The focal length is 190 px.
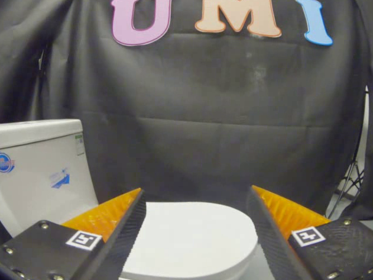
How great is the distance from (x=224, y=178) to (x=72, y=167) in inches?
20.70

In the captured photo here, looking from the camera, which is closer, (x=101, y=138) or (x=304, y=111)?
(x=304, y=111)

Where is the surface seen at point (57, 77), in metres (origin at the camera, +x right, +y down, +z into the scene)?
(-0.559, -0.282, 0.651)

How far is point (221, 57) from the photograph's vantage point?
25.67 inches

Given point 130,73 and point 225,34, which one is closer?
point 225,34

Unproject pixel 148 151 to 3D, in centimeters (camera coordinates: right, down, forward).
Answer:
(-14.4, 5.2, 74.1)

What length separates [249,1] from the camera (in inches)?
22.57

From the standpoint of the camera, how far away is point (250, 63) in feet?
2.107

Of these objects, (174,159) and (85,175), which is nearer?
(85,175)

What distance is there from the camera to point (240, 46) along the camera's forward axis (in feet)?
2.076

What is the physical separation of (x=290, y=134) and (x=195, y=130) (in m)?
0.362

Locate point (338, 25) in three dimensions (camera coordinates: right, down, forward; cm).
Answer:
(72.1, -59.3, 53.4)

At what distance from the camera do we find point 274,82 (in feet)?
2.113

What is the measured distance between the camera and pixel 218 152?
2.313 ft

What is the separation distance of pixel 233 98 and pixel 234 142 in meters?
0.183

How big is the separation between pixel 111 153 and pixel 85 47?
556 millimetres

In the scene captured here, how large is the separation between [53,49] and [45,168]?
0.652 m

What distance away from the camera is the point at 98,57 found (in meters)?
0.710

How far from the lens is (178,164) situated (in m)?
0.731

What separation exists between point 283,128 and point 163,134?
455 millimetres

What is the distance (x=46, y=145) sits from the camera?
356mm
